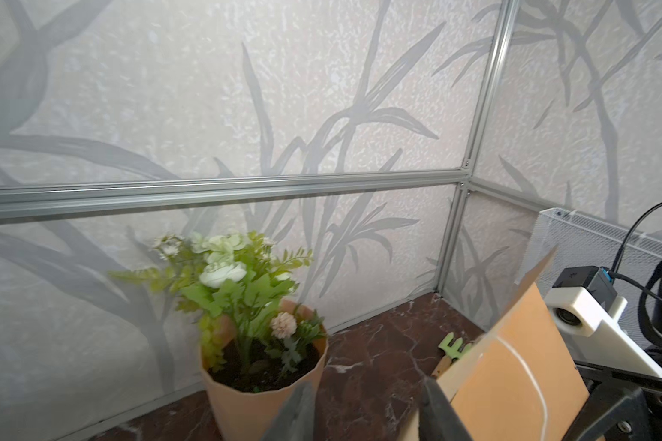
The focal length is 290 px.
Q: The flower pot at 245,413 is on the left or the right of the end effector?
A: left
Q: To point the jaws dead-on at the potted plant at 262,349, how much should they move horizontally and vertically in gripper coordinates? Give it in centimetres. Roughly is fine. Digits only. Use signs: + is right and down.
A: -17, 30
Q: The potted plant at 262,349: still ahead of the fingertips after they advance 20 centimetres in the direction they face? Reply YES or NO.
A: YES
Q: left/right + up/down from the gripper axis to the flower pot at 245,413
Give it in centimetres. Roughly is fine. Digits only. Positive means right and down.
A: -17, 30
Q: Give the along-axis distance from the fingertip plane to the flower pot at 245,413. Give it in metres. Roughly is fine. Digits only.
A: 0.19
